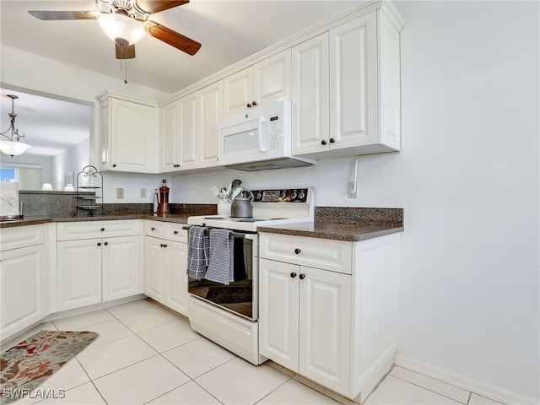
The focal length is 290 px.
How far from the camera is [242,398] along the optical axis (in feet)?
4.84

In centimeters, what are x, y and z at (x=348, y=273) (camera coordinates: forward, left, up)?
(134, -37, -33)

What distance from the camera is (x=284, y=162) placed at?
2121mm

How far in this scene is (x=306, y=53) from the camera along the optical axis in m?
1.87

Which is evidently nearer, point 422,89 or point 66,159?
point 422,89

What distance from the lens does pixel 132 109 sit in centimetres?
299

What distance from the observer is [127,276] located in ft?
8.99

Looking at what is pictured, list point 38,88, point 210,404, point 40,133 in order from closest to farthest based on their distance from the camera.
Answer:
1. point 210,404
2. point 38,88
3. point 40,133

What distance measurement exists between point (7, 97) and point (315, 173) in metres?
4.18

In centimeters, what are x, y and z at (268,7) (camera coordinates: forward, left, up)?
(192, 1, 131)

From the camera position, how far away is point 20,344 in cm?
200

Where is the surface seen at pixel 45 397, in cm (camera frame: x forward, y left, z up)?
(147, 115, -100)

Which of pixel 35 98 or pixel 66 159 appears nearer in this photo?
pixel 35 98

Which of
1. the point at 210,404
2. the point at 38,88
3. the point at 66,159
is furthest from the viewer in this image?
the point at 66,159

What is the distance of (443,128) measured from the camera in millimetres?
1656

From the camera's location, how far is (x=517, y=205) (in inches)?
57.1

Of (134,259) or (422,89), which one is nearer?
(422,89)

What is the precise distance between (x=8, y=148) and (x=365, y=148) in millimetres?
5179

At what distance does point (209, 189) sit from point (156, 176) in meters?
0.89

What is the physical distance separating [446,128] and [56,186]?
29.8ft

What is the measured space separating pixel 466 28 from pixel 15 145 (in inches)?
220

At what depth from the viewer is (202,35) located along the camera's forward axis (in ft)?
7.33

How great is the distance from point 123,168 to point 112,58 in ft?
3.35
